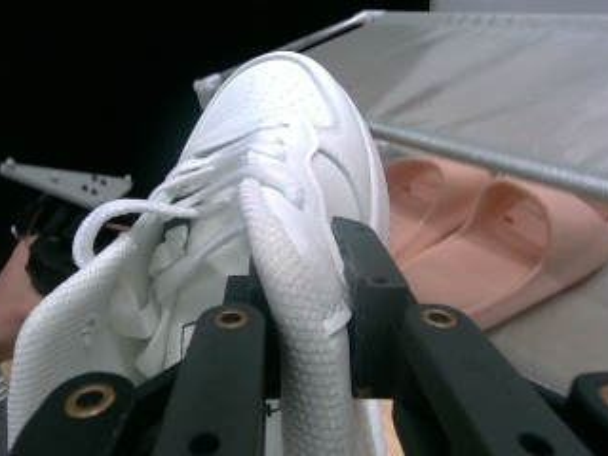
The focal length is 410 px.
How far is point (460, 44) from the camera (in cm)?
38.0
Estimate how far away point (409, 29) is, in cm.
44.7
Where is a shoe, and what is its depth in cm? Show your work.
Pixel: (548, 251)
Edges: (483, 192), (541, 299)
Apparent size = sqrt((541 - 483)^2 + (299 - 192)^2) = 122 px
Real size: about 10.9 cm
Distance = focal length * real size / apparent size = 410 * 10.9 / 122 = 36.6 cm
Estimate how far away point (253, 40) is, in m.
1.04
